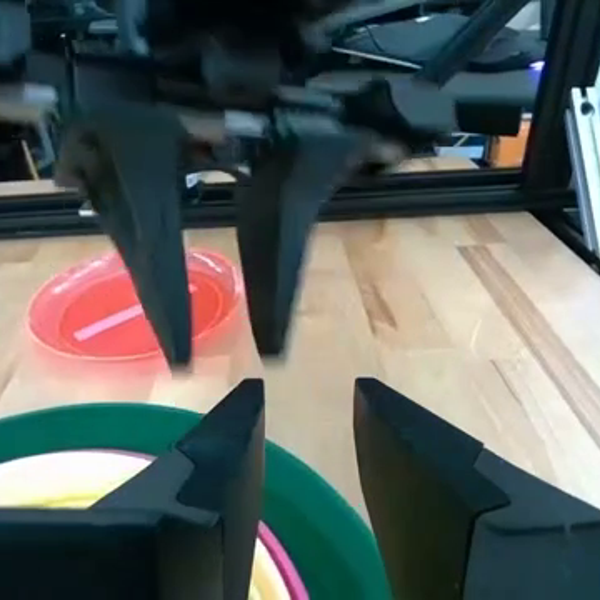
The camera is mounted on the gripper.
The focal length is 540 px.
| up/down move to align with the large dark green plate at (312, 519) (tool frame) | down by 9.9 cm |
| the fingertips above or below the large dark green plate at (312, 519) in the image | above |
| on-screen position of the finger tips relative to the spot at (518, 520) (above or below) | above |
